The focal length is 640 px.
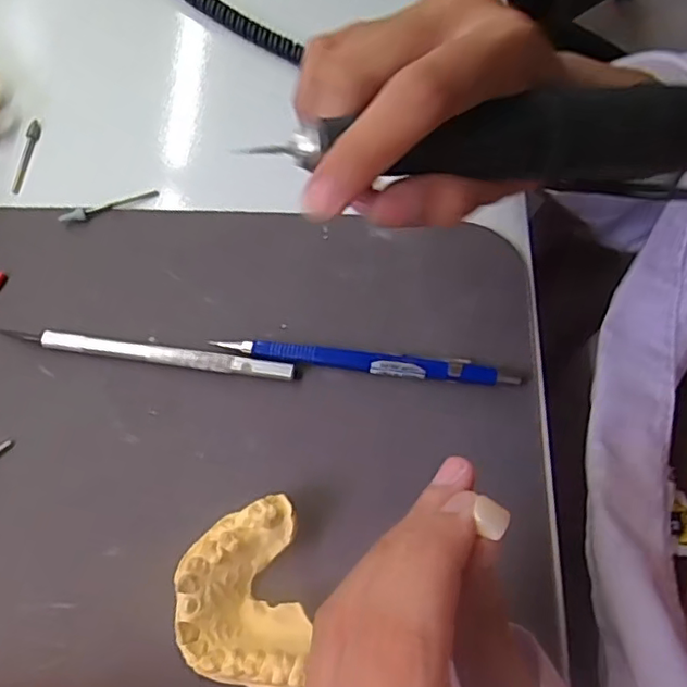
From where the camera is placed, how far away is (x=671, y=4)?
1.451m

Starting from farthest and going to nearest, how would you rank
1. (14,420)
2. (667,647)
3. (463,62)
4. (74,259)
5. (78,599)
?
(74,259)
(14,420)
(78,599)
(667,647)
(463,62)

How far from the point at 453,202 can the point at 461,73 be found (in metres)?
0.038

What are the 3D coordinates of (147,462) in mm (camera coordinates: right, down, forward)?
(-85, 52, 278)

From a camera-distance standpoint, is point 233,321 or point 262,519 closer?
point 262,519

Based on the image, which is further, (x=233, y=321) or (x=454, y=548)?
(x=233, y=321)

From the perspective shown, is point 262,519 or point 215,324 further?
point 215,324

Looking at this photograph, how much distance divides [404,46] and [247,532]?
0.181 m

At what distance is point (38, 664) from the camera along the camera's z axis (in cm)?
24.8

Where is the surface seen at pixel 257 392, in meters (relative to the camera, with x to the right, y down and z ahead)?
(-0.039, 0.022, 0.291)

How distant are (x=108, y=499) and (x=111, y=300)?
0.311 feet

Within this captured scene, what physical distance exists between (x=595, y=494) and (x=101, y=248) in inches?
10.02

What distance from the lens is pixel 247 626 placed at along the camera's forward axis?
24.4 cm

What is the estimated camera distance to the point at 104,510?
0.271 metres

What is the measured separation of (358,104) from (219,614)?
0.620 ft

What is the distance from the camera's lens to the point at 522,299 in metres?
0.310

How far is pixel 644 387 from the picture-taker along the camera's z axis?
276 mm

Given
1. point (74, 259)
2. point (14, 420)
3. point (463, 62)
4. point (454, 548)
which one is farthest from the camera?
point (74, 259)

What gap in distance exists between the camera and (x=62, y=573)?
26.2 cm

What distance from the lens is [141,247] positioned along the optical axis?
322 millimetres

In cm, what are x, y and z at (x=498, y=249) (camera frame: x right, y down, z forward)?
(7.7, -4.7, 31.7)

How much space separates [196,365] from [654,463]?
0.204 m

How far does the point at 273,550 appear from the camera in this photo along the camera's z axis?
0.829 feet
